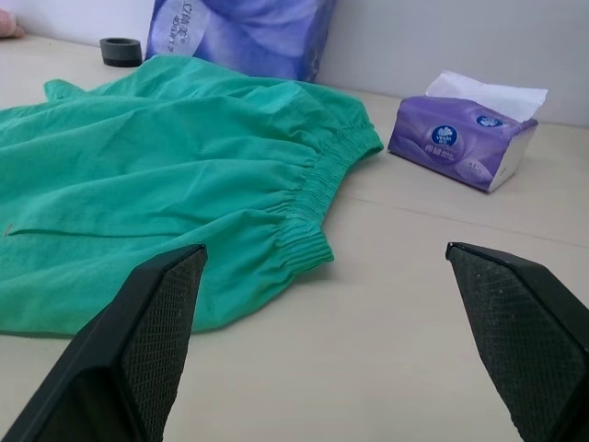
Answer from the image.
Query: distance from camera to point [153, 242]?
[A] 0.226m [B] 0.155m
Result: [A]
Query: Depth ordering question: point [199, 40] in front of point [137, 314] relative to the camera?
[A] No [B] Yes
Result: [A]
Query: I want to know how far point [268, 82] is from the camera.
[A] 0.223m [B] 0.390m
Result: [B]
